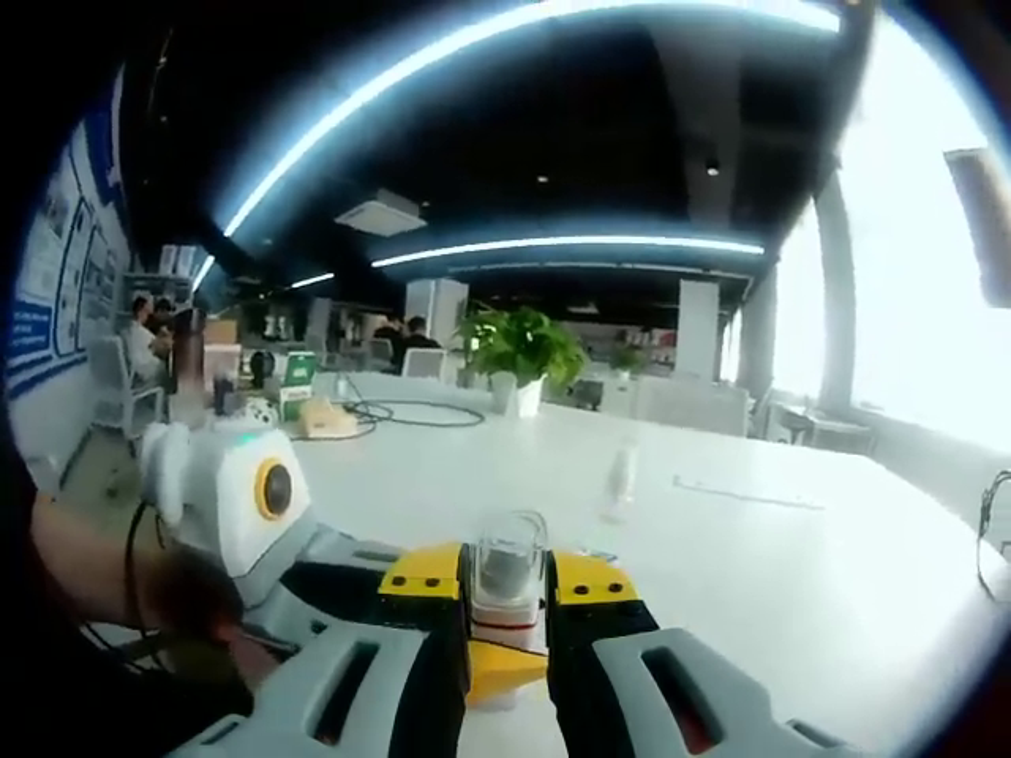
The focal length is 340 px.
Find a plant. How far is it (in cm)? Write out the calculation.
Position in the image: (522, 343)
Endpoints: (521, 386), (524, 307)
Apparent size = √((524 - 521)² + (386 - 307)²) = 79 px
Actual size ≈ 21.5 cm
Distance = focal length · actual size / apparent size = 340 · 21.5 / 79 = 92.5 cm
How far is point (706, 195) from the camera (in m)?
2.409
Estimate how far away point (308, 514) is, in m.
0.145
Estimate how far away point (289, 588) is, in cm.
10.7
